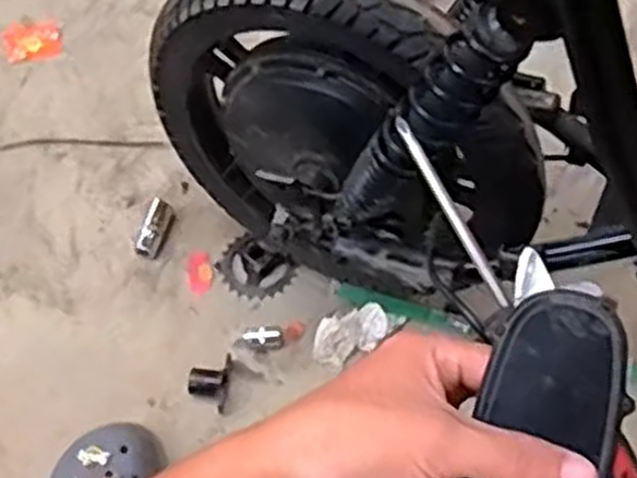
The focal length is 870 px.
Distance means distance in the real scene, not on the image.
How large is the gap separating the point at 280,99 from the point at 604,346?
1.598ft

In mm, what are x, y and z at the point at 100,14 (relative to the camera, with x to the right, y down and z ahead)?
(-292, -301, 1175)

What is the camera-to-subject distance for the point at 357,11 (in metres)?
0.650

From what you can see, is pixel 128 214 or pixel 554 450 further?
pixel 128 214

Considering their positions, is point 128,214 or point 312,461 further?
point 128,214

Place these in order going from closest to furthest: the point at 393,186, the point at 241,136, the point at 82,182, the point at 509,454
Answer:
1. the point at 509,454
2. the point at 393,186
3. the point at 241,136
4. the point at 82,182

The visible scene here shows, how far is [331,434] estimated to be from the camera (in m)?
0.317

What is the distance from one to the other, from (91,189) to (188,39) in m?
0.344

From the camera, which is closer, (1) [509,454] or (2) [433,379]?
(1) [509,454]

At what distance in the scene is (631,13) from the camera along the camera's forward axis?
122.9 centimetres

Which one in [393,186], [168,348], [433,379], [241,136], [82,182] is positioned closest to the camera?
[433,379]

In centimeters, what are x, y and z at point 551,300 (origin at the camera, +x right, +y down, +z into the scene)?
(9.2, 2.4, 33.9)

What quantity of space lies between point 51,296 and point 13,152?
21.1 centimetres

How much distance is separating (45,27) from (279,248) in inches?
18.56

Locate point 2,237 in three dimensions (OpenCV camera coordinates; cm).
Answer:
(-36.5, -0.2, 100.9)

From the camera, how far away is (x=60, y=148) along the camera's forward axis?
1.071 metres

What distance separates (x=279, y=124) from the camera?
78.4 centimetres

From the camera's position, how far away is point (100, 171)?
1.052m

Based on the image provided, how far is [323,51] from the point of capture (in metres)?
0.714

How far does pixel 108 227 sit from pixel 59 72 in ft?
0.813

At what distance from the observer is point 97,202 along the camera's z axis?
1030 millimetres

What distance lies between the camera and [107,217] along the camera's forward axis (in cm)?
102.1

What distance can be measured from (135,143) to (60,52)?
0.623 ft
